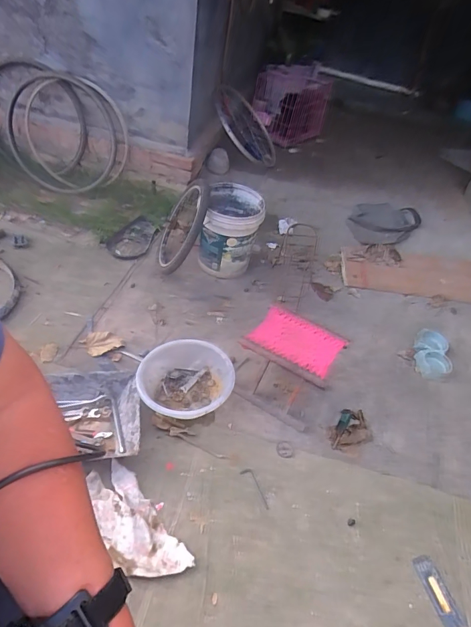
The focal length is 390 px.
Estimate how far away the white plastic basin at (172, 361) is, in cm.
144.3
